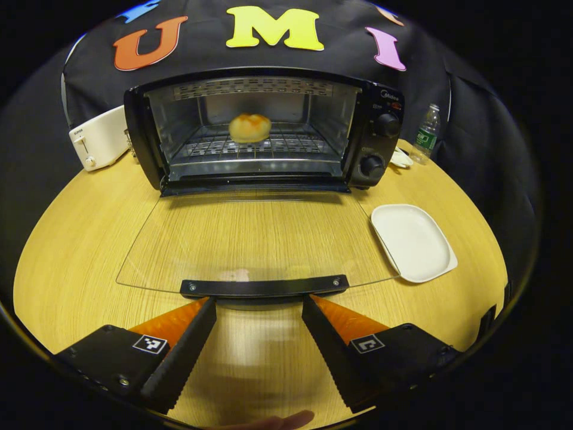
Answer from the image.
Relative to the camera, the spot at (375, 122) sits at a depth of 18.0 cm.
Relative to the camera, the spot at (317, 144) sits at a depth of 28.8 cm.
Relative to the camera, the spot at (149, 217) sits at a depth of 21.0 cm.
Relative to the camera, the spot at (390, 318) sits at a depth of 14.2 cm.
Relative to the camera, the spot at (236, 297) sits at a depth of 14.0 cm.
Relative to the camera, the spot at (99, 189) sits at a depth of 24.0 cm.
